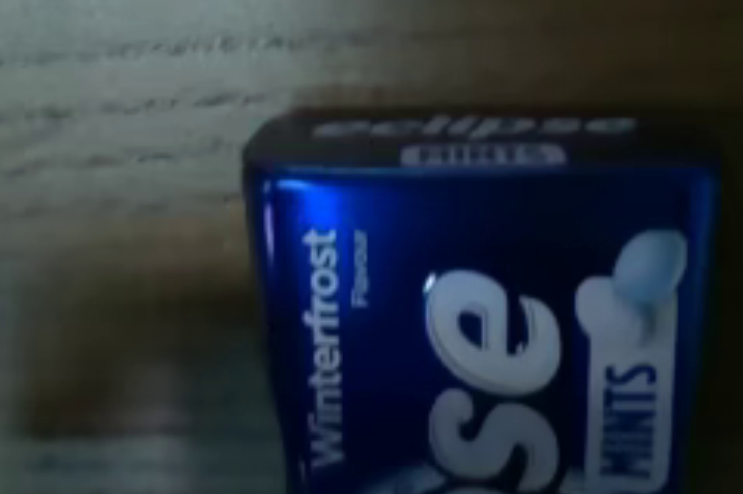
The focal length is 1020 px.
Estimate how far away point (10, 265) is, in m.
0.10
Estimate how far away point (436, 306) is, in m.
0.08
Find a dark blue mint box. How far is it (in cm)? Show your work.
Location: (480, 240)
Edge pixels: (281, 425), (685, 425)
Span in the image = 685 − 281 = 404 px
Actual span ≈ 3.4 cm
Depth = focal length × actual span ÷ span in the image = 1020 × 3.4 ÷ 404 = 8.6 cm
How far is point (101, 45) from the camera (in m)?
0.10
